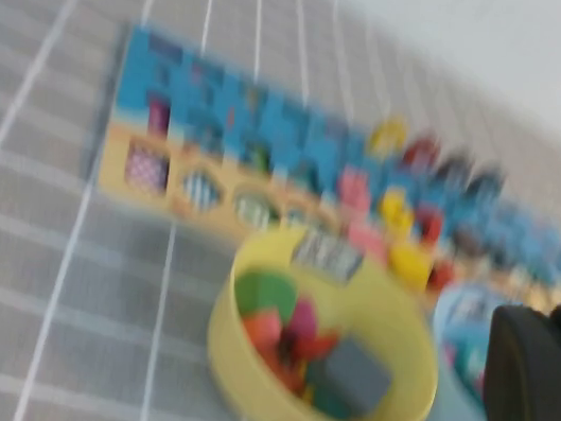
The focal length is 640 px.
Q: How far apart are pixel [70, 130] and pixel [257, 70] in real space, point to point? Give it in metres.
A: About 0.207 meters, straight-line.
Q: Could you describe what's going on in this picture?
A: A blurry view looks down on a grey, lined surface where a yellow container holds several small colourful objects. Behind it lies a long blue and tan board with colourful pieces on it. A light blue container and a dark part of the gripper show at the right.
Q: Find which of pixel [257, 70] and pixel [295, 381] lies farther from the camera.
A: Pixel [257, 70] is further away.
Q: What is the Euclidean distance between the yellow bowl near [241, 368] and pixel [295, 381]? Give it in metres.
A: Somewhere around 0.050 meters.
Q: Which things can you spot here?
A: A yellow bowl, small colourful objects, a colourful board, a light blue container and a dark gripper part
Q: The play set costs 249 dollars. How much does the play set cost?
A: The play set costs 249 dollars.
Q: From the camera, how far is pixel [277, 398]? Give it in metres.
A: Somewhere near 0.267 meters.
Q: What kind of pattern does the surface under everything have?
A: It is grey with pale lines running across it in a grid.
